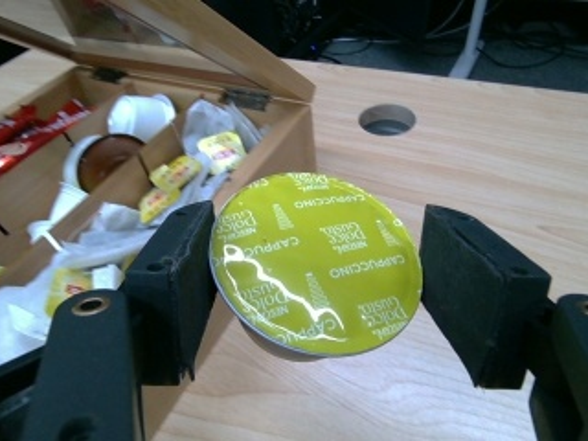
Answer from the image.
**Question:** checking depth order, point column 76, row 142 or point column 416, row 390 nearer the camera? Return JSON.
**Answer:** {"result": "point column 416, row 390"}

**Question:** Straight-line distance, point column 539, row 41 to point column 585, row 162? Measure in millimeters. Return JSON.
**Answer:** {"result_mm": 1792}

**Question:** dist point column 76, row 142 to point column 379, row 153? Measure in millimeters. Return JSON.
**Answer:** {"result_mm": 229}

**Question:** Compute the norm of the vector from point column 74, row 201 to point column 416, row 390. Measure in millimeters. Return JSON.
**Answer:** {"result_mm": 228}

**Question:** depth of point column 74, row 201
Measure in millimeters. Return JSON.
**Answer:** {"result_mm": 249}

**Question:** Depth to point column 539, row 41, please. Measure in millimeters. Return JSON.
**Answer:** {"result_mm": 1709}

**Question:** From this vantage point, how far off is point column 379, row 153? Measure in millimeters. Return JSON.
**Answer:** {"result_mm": 329}

